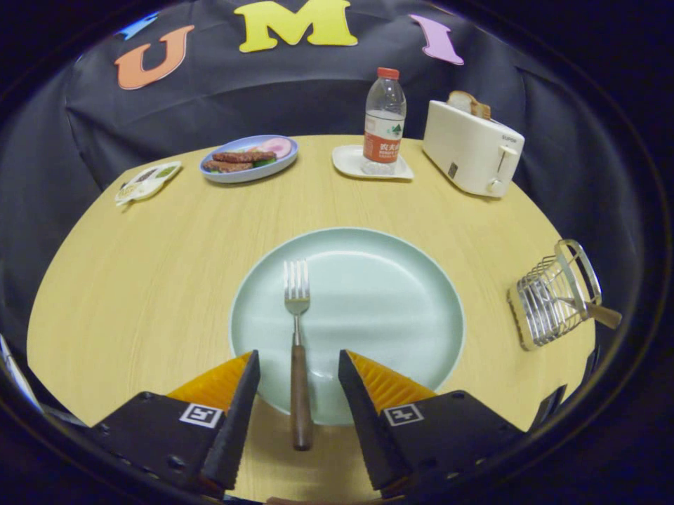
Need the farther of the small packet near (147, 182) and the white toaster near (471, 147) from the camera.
small packet

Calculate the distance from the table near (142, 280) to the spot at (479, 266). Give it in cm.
45

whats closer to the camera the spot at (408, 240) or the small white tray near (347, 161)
spot at (408, 240)

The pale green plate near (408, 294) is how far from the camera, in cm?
22

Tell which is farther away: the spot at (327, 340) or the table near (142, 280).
table near (142, 280)

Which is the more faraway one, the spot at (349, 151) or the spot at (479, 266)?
spot at (349, 151)

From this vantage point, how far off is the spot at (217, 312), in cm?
20

